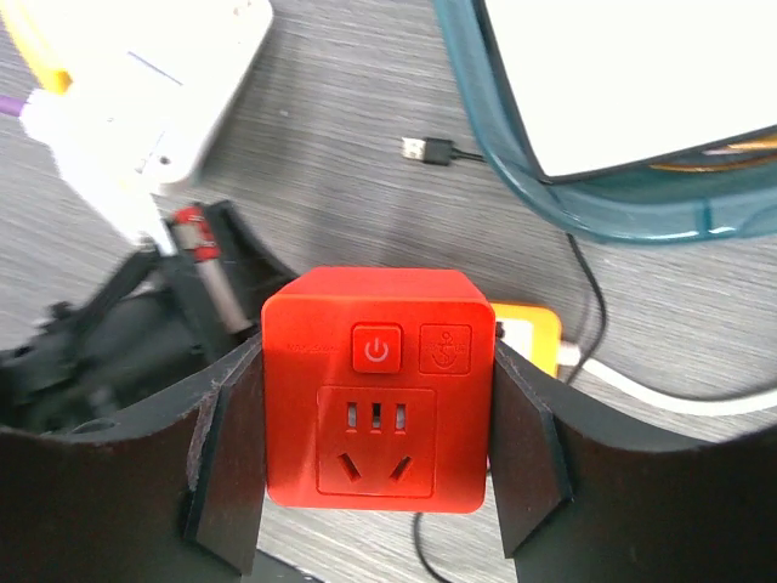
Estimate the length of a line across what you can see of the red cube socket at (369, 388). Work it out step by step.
Real size ~ 5.7 cm
Edges: (265, 385), (491, 392)
Apparent size = sqrt((491 - 265)**2 + (392 - 385)**2) = 226 px
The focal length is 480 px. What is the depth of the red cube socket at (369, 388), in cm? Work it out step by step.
Depth = focal length * real size / apparent size = 480 * 5.7 / 226 = 12.1 cm
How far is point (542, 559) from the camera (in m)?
0.09
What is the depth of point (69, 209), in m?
0.36
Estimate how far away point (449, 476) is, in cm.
11.8
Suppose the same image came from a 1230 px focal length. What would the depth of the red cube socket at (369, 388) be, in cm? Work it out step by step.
Depth = focal length * real size / apparent size = 1230 * 5.7 / 226 = 31.0 cm
